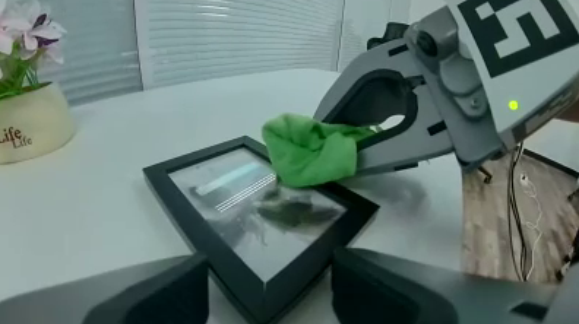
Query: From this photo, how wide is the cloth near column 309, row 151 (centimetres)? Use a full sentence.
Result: The breadth of the cloth near column 309, row 151 is about 4.6 centimetres.
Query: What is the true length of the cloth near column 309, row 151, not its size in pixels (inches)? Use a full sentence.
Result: Along its longest axis, the cloth near column 309, row 151 measures 2.6 inches.
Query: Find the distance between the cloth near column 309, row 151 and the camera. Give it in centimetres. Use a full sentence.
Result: Seen from the camera, the cloth near column 309, row 151 lies at a depth of 15.8 centimetres.
